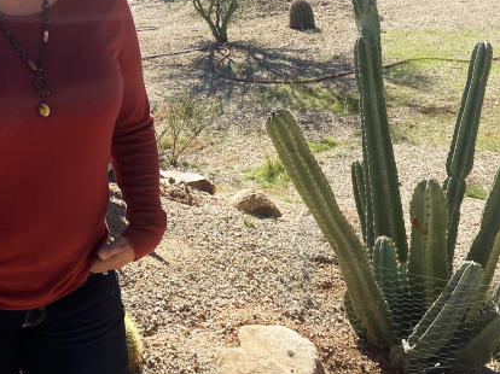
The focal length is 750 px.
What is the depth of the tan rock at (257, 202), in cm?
537.5
